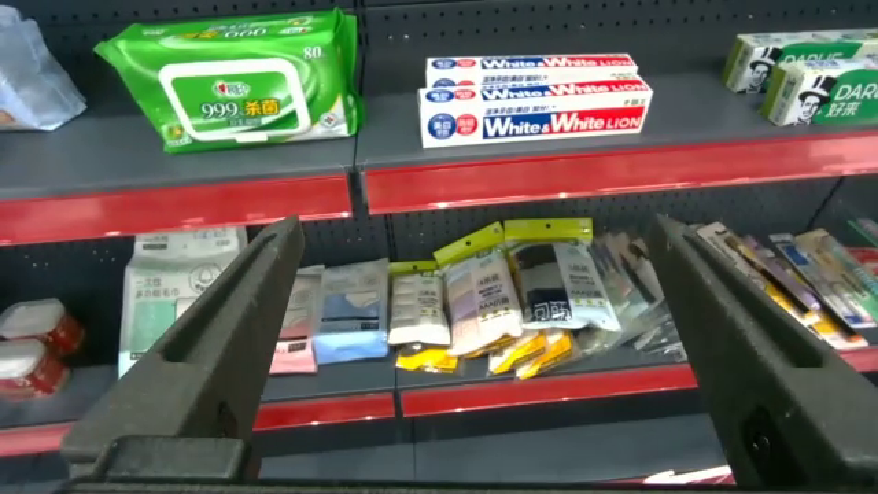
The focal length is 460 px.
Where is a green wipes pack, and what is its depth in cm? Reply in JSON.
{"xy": [233, 80], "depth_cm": 38.5}
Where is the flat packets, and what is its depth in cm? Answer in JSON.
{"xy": [479, 295], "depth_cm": 74.6}
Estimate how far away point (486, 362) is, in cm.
73.1
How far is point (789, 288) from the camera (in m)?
0.82
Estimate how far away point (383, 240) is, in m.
0.84
